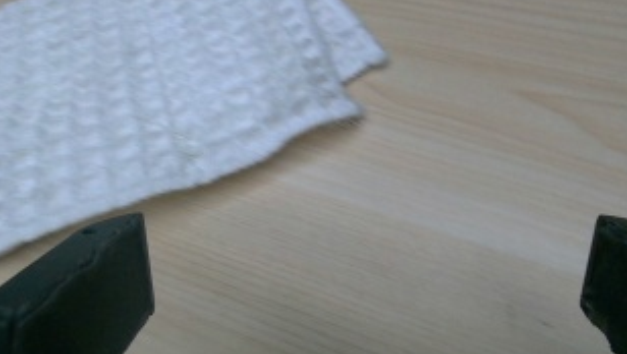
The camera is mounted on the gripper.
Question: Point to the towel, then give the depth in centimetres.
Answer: [98, 106], 19.3 centimeters

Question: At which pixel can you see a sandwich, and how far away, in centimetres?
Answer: This image doesn't seem to have a sandwich in it.

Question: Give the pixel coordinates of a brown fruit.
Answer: This photo doesn't show any brown fruit.

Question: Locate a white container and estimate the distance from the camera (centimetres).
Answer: I can't find the white container in this picture.

